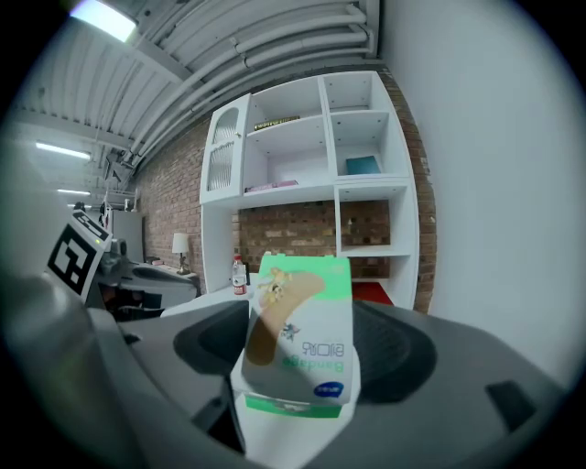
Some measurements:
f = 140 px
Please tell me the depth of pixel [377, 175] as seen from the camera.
~439 mm

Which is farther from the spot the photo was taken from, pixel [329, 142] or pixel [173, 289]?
Pixel [329, 142]

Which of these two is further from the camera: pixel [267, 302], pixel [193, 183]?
Pixel [193, 183]

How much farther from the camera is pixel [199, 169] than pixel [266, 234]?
~229 mm

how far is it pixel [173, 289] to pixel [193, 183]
~1490 mm

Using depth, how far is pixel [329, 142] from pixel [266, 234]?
~658 mm

